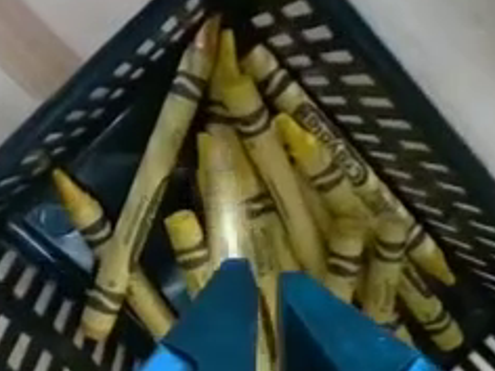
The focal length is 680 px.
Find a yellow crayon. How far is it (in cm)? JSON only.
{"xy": [196, 61], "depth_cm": 17.1}
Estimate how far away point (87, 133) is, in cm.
17.4
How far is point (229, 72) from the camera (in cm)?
17.3
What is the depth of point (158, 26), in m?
0.131
